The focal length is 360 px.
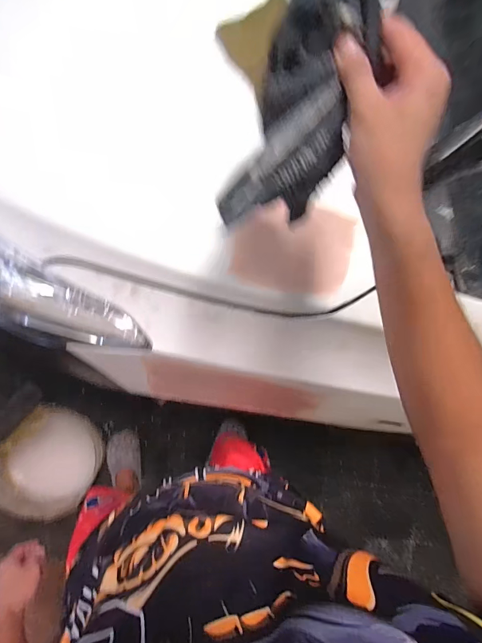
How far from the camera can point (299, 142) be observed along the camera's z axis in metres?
0.332

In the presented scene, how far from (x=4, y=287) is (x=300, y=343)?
49.9 cm

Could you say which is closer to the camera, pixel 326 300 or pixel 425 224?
pixel 425 224

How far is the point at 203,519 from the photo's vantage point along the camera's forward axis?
13.20 inches

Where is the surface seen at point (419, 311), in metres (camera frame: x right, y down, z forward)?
(0.156, -0.004, 0.327)

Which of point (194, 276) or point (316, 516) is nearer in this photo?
point (316, 516)

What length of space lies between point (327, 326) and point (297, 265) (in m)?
0.100

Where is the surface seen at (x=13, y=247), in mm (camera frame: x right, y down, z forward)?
(-381, -116, 612)

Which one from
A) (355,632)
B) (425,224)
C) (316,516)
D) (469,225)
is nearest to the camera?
(355,632)

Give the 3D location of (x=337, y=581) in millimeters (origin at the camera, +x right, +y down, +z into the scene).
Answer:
(74, 201, 249)

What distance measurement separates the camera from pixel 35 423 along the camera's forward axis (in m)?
1.038

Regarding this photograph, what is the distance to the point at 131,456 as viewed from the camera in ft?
4.007

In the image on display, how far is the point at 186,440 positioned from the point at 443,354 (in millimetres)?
1163

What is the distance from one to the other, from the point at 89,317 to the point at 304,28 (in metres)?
0.469

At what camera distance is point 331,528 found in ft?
2.452

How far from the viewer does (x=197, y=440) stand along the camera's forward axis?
133.0cm

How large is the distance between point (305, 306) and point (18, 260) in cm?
47.4

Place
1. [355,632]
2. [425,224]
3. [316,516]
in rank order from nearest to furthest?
[355,632] → [425,224] → [316,516]

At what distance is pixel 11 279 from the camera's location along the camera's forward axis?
23.19 inches

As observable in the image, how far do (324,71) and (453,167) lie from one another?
1.083 feet

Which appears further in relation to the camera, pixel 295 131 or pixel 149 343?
pixel 149 343

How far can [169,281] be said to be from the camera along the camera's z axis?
0.555 metres

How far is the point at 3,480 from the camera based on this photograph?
0.993 metres
